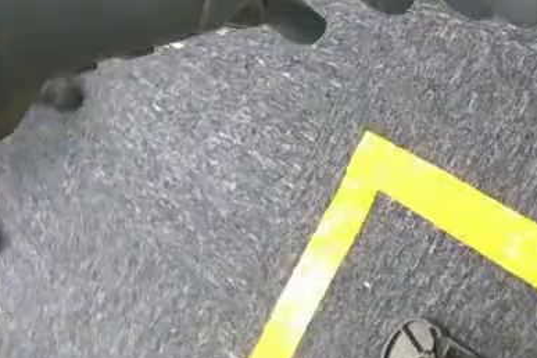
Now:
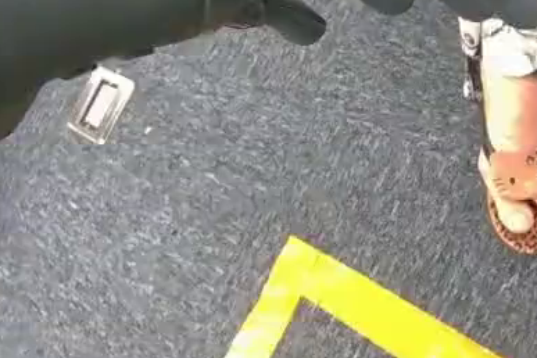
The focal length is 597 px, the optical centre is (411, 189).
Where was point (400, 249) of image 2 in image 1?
[478, 141]
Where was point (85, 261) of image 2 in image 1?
[171, 161]
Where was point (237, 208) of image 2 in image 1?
[314, 106]
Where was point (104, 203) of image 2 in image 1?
[186, 105]
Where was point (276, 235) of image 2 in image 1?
[352, 131]
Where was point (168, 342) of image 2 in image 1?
[252, 235]
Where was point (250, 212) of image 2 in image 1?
[326, 109]
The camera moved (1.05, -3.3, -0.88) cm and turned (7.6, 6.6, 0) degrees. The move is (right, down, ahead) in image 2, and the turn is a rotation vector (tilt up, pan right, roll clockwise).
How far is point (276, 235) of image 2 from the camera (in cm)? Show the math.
In image 1: (352, 131)
Lens distortion: small
Without the rotation = (352, 131) rotated by (-7.6, -6.6, 0) degrees = (282, 210)
Disparity in y = 210 - 235 = -25 px
Pixels from centre = 210 - 189 = 21 px
Depth = (focal length · move down - pixels from centre · move ahead) / disparity = (597 · (-3.3) - 21 · (-0.88)) / (-25) = (-1970.1 - (-18.48)) / (-25) = -1951.62 / (-25) = 78.1 cm
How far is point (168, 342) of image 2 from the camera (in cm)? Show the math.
In image 1: (252, 235)
Lens distortion: small
Without the rotation = (252, 235) rotated by (-7.6, -6.6, 0) degrees = (172, 319)
Disparity in y = 319 - 342 = -23 px
Pixels from centre = 319 - 189 = 130 px
Depth = (focal length · move down - pixels from centre · move ahead) / disparity = (597 · (-3.3) - 130 · (-0.88)) / (-23) = (-1970.1 - (-114.4)) / (-23) = -1855.7 / (-23) = 80.7 cm
